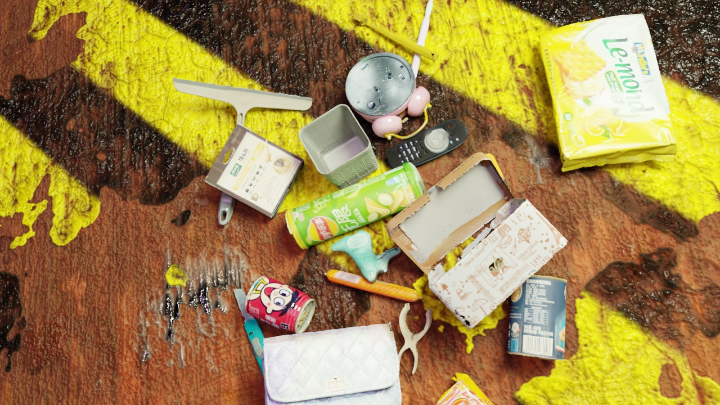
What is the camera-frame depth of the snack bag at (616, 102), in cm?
78.6
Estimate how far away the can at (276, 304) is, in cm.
81.2
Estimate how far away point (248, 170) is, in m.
0.844
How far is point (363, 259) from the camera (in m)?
0.804
